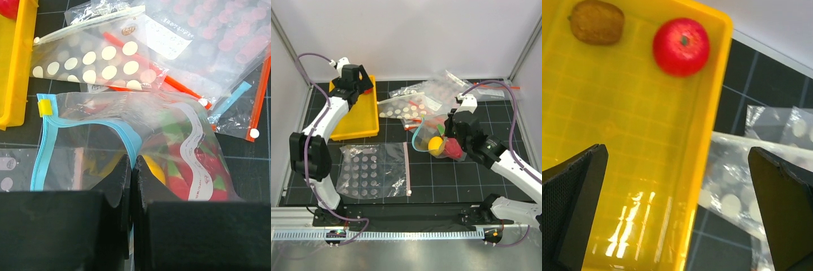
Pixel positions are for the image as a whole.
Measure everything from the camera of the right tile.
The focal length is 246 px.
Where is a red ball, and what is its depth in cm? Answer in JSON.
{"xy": [681, 46], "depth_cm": 29.8}
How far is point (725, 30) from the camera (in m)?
0.327
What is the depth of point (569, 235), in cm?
10.0
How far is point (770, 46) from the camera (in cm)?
41.5
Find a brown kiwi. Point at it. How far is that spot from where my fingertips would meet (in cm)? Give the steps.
Where the fingertips would meet: at (677, 152), depth ≈ 14.9 cm
Brown kiwi: at (595, 22), depth ≈ 30.1 cm
Forward = object depth − fingertip depth = 30.1 − 14.9 = 15.2 cm
Right of the fingertips ≈ -10.4 cm
Down from the fingertips ≈ -14.2 cm
Distance = √(forward² + right² + down²) = √(15.2² + (-10.4)² + (-14.2)²) = 23.3 cm
